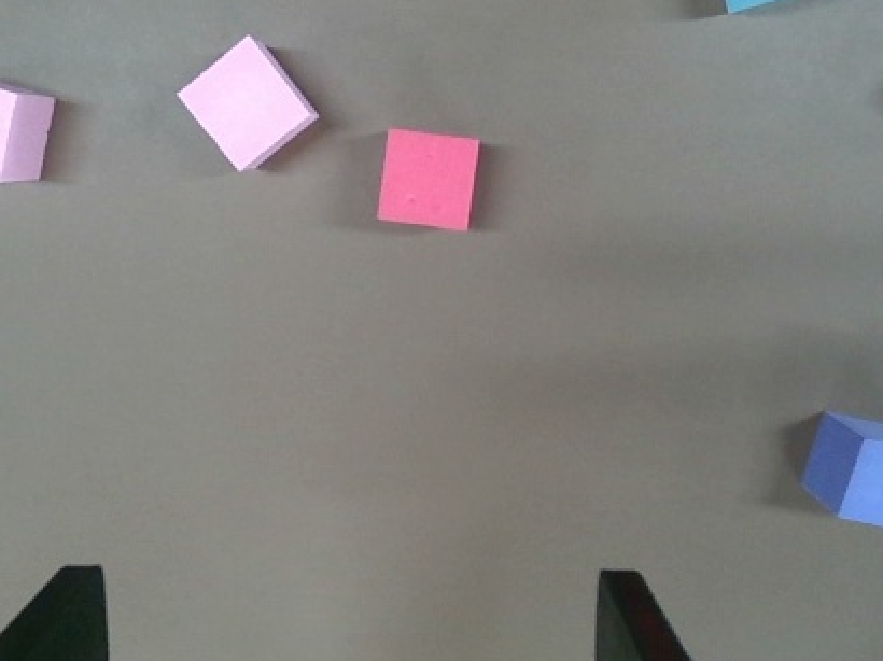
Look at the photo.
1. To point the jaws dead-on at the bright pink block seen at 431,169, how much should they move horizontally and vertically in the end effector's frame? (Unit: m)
right by 0.028; up by 0.115
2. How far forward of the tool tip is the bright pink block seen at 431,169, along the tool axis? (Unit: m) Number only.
0.390
